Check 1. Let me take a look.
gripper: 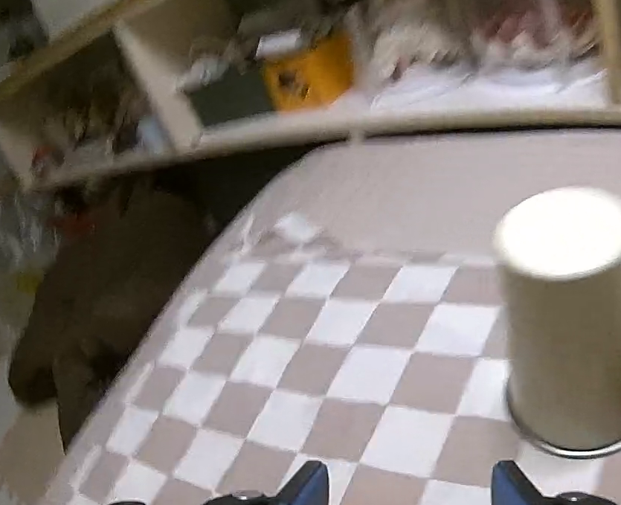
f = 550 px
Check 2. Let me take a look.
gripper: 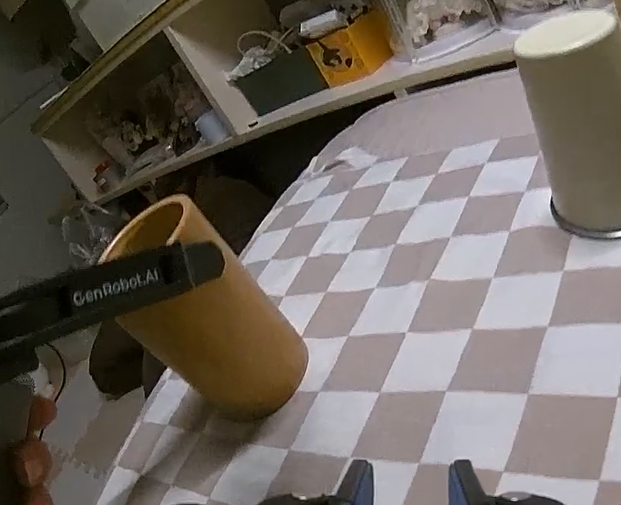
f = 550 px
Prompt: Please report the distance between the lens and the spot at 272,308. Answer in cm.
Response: 32 cm

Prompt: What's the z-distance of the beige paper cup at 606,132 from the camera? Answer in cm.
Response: 24 cm

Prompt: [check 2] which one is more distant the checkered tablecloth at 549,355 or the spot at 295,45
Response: the spot at 295,45

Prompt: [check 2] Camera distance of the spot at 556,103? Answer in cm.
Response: 25 cm

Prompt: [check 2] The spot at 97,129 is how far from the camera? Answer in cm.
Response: 146 cm

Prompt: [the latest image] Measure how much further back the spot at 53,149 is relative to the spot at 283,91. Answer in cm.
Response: 46 cm

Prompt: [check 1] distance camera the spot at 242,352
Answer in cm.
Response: 39 cm

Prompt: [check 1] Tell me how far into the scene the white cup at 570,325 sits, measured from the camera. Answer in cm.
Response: 19 cm

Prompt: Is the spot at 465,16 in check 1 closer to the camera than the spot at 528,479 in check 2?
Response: nope

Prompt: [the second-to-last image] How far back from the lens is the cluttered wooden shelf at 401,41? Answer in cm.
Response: 71 cm

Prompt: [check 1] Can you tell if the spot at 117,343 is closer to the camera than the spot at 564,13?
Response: nope

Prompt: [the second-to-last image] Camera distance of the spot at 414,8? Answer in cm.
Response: 69 cm

